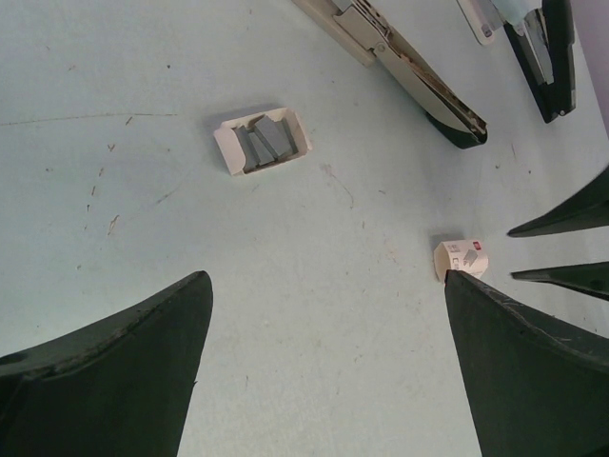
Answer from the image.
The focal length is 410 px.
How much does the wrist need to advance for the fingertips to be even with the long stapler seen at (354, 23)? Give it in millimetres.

257

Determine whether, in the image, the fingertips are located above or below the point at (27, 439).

above

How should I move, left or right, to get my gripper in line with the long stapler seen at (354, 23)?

right

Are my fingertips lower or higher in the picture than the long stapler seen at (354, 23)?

lower

